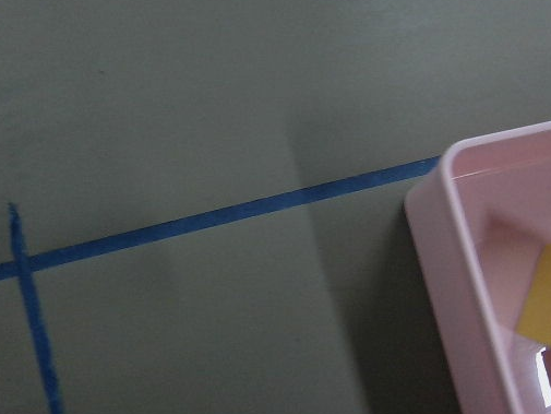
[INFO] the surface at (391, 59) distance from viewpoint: 34.7 centimetres
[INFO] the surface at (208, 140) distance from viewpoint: 33.7 centimetres
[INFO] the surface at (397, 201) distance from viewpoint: 33.6 centimetres
